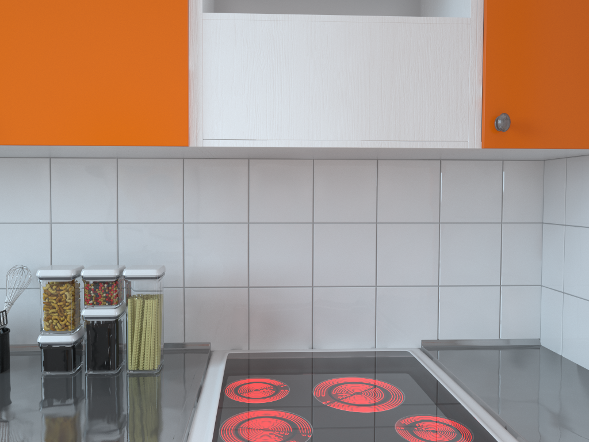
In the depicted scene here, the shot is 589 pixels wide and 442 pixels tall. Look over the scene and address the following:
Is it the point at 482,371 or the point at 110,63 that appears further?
the point at 482,371

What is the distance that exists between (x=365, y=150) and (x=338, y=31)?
273mm

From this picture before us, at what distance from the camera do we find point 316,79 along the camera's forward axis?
112 centimetres

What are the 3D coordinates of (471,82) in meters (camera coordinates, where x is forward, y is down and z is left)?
(1.14, -0.30, -0.43)

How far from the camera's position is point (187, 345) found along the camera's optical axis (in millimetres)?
1473

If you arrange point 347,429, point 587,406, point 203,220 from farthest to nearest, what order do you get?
point 203,220, point 587,406, point 347,429

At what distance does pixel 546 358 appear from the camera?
1.39 m

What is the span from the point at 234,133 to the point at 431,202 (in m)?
0.68

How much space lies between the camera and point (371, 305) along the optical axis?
1499mm

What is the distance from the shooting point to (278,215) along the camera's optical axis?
4.84ft

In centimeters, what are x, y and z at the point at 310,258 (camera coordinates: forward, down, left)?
(149, 12, -9)

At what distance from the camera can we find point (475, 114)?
1.14 meters

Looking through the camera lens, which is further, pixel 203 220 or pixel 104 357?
pixel 203 220

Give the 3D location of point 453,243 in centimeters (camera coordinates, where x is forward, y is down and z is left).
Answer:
(150, 8, -51)

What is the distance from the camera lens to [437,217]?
1497mm

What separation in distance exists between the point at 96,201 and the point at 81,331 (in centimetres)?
37

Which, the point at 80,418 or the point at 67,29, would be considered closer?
the point at 80,418

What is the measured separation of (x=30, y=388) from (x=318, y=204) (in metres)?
0.86

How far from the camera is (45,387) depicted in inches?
46.2

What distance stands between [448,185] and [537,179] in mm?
267

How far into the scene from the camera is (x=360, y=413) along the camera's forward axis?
1041 mm

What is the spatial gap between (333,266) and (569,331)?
2.16ft

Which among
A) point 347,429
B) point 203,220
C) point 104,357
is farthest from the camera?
point 203,220
